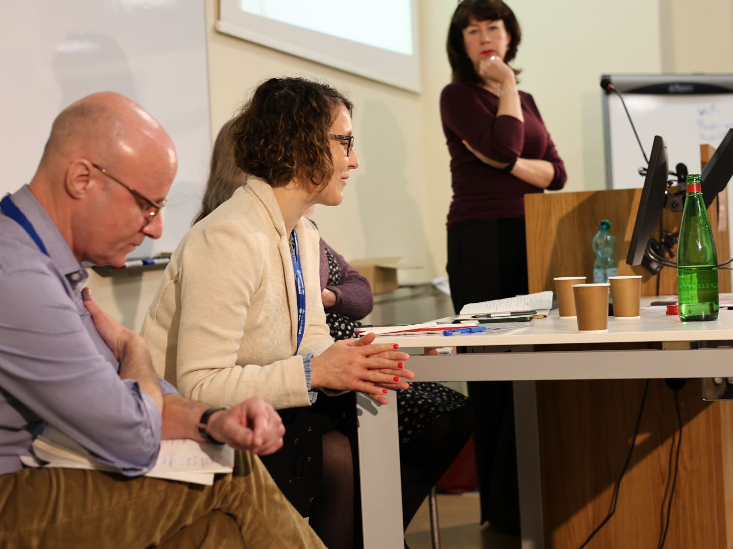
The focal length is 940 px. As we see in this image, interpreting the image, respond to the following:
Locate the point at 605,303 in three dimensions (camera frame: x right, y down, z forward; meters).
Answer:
(0.42, 0.05, 1.67)

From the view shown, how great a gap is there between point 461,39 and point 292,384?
1.92m

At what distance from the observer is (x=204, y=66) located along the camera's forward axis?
3.13m

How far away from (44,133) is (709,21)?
349 centimetres

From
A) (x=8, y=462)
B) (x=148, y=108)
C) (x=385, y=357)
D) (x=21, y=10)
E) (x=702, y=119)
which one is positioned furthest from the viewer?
(x=702, y=119)

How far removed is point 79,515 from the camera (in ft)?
3.99

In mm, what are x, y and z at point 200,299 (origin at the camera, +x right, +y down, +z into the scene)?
(-297, 45, 1682)

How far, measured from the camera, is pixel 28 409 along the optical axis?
1.25 meters

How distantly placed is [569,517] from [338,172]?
134 centimetres

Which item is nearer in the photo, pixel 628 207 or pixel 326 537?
pixel 326 537

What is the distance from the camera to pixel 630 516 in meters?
2.66

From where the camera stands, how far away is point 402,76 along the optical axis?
4550 mm

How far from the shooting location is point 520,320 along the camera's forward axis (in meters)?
1.96

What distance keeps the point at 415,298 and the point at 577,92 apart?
128 cm

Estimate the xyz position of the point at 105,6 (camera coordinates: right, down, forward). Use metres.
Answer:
(-0.75, -0.77, 2.69)

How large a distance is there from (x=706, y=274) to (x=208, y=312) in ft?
3.15

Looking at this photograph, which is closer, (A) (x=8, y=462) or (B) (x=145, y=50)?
(A) (x=8, y=462)

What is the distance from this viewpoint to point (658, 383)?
2.64 meters

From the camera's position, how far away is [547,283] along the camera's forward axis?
271 centimetres

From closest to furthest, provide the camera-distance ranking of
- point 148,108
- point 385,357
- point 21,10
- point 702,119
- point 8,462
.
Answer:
point 8,462 → point 385,357 → point 21,10 → point 148,108 → point 702,119

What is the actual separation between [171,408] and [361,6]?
3.11 metres

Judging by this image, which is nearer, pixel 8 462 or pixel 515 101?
pixel 8 462

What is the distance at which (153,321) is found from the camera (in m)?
1.82
